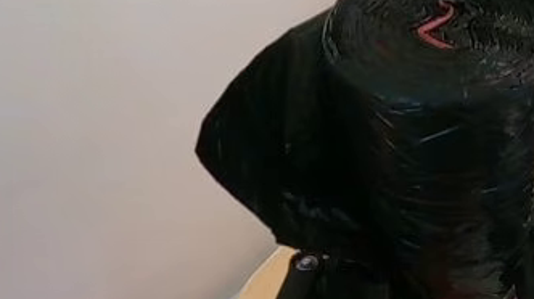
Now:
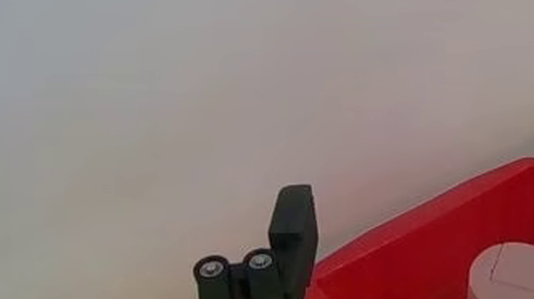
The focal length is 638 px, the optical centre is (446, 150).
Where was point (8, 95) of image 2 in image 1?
out of view
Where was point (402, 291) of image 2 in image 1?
out of view
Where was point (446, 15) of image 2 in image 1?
[31, 210]
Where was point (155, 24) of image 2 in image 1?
out of view
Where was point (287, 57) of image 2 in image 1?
out of view
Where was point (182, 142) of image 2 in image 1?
out of view
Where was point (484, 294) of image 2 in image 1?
out of view
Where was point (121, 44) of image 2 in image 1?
out of view
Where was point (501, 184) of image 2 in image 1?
out of view
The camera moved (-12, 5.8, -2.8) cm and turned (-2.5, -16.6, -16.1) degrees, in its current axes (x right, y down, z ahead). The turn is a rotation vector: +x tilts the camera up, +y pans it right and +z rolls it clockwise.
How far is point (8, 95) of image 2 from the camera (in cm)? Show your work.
Same point in image 1: out of view, so can't triangulate
Depth by eye ≈ 29.3 cm
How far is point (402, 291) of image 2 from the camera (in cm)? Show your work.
Same point in image 1: out of view, so can't triangulate
Depth by eye ≈ 39.2 cm
